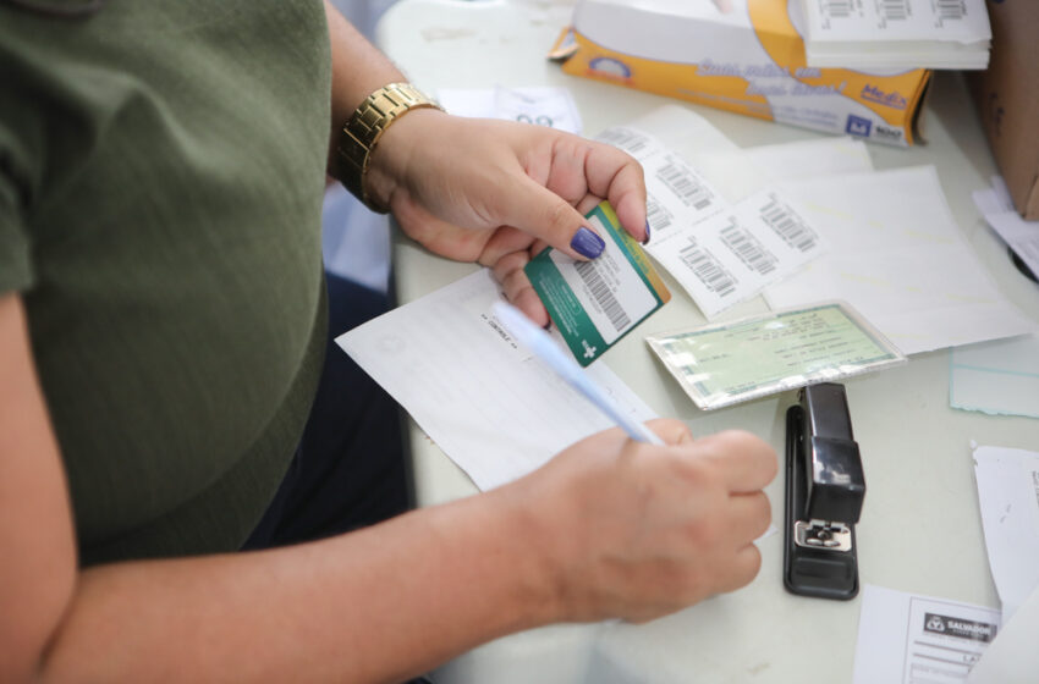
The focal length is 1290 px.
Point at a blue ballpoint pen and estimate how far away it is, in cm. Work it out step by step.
Position in the image: (567, 369)
Edges: (494, 304), (661, 445)
Apparent span = √((661 - 494)² + (445 - 304)²) = 219 px
Real span ≈ 7.8 cm
Distance = focal length · real span / apparent span = 1290 · 7.8 / 219 = 45.9 cm
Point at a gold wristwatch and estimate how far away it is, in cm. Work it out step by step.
Position in the image: (372, 132)
Edges: (342, 183), (403, 83)
Apparent span = √((403 - 342)² + (183 - 83)²) = 117 px
Real span ≈ 5.8 cm
Distance = focal length · real span / apparent span = 1290 · 5.8 / 117 = 63.9 cm
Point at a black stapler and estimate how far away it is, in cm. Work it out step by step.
Position in the image: (820, 495)
Edges: (820, 385), (823, 597)
Apparent span = √((823 - 820)² + (597 - 385)²) = 212 px
Real span ≈ 8.7 cm
Distance = focal length · real span / apparent span = 1290 · 8.7 / 212 = 52.9 cm
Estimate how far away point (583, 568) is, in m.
0.488
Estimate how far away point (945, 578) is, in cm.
52.9
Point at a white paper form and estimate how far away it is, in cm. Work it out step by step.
Position in the image: (478, 384)
Edges: (363, 325), (642, 420)
Apparent span = √((642 - 363)² + (420 - 325)²) = 295 px
Real span ≈ 13.1 cm
Distance = focal length · real span / apparent span = 1290 · 13.1 / 295 = 57.3 cm
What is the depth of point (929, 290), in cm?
63.6
